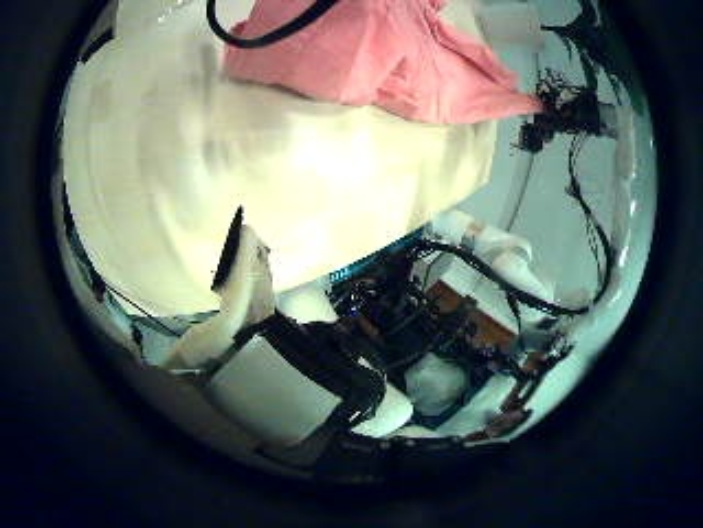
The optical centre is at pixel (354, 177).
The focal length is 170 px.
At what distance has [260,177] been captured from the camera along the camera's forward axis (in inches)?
6.66

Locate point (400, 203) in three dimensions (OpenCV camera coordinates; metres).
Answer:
(0.091, 0.049, 0.314)

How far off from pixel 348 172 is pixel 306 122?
0.289 ft

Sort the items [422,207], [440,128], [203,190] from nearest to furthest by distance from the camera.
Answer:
[203,190] → [440,128] → [422,207]

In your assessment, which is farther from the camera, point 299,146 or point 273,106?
point 299,146

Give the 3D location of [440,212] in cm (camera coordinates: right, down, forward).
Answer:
(24.1, 9.5, 42.7)

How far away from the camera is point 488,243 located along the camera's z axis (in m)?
0.333

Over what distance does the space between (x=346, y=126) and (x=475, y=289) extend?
1787 mm

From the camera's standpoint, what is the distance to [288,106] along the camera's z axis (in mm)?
163

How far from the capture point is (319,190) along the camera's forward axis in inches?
8.44

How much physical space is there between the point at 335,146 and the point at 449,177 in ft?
1.076

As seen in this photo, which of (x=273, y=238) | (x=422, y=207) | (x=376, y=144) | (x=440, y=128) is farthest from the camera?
(x=422, y=207)

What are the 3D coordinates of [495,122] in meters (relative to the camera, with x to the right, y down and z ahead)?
(0.553, -0.219, 0.502)

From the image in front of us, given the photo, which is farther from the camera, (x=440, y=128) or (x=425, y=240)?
(x=425, y=240)

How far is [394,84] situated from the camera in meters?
0.202

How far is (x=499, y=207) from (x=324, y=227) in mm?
1270

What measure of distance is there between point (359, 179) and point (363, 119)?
84 millimetres

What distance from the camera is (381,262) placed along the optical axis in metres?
0.425

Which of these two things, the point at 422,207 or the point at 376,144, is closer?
the point at 376,144

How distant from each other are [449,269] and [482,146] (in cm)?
145.5

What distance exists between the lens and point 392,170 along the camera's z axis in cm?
27.3

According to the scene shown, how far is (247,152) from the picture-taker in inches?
6.07

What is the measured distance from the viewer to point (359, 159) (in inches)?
9.14
